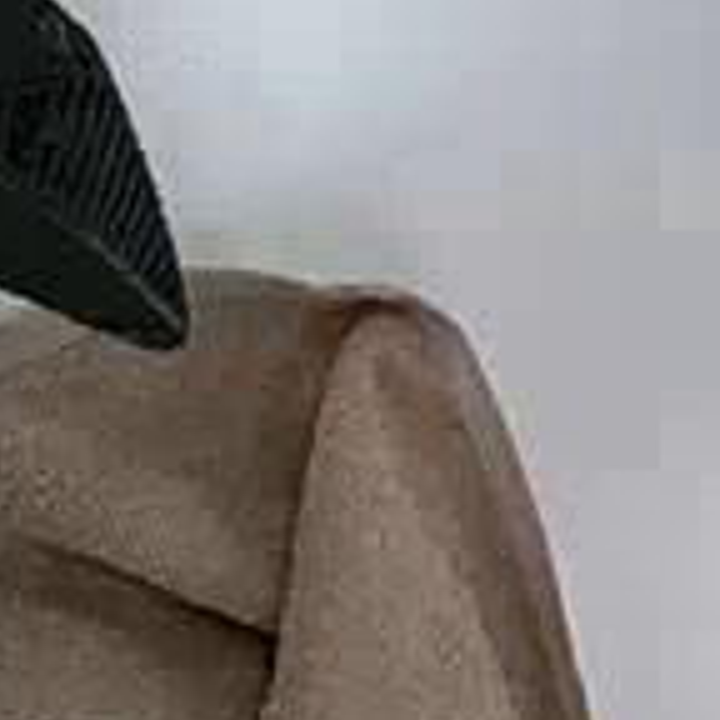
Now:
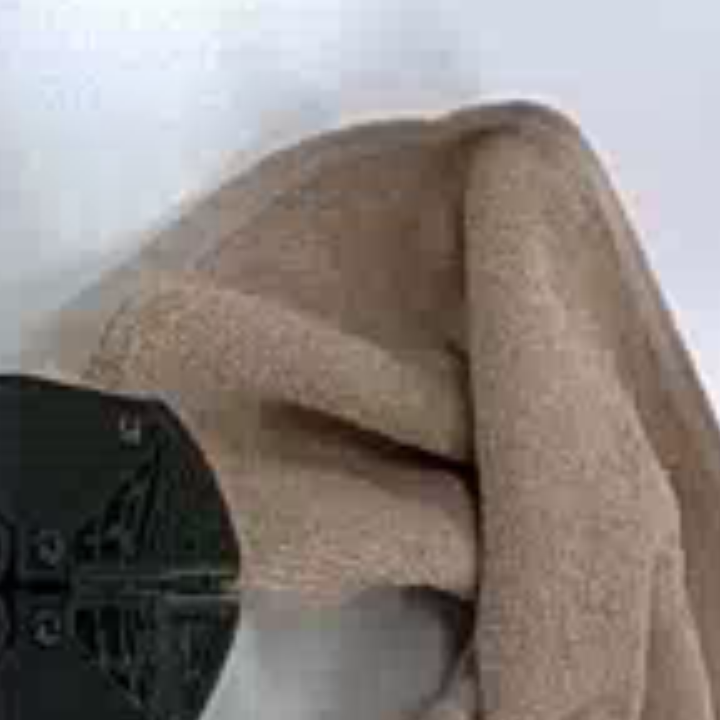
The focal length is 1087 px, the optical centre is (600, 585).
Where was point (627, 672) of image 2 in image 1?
out of view
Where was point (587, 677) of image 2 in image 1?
out of view
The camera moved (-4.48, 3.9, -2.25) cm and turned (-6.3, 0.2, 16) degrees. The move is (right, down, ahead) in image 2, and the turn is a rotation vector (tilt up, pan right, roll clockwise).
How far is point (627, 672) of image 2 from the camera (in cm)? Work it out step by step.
Match in image 1: out of view, so can't triangulate
Estimated depth ≈ 31.1 cm
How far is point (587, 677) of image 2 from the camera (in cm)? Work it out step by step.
Match in image 1: out of view, so can't triangulate
Estimated depth ≈ 29.9 cm
